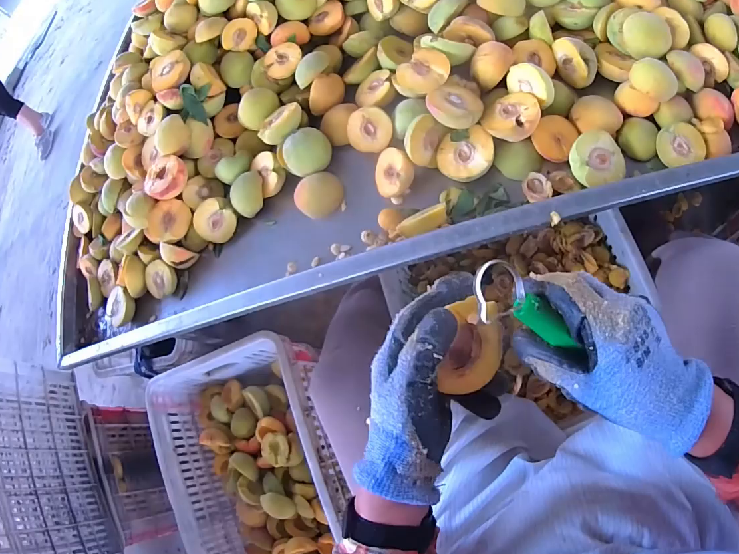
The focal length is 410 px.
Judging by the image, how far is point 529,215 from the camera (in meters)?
0.36

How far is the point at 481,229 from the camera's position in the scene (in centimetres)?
37.7

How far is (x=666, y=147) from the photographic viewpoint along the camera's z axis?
0.35m

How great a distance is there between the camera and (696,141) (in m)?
0.33

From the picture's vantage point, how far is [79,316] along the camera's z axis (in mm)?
681

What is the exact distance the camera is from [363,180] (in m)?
0.50

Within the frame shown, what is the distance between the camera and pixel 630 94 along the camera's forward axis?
0.36m

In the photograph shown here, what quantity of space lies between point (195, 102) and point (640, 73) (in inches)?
23.23

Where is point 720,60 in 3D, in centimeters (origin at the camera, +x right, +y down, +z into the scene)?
(43.1, -28.8, 31.9)

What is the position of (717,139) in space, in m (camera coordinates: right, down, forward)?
(0.390, -0.166, 0.321)

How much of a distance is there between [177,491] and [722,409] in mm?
842

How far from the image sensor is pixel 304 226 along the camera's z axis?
51.7 cm

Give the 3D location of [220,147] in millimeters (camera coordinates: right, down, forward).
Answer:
(-232, -194, 572)

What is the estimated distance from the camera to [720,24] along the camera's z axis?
32.1cm

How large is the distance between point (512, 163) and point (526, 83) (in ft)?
0.31
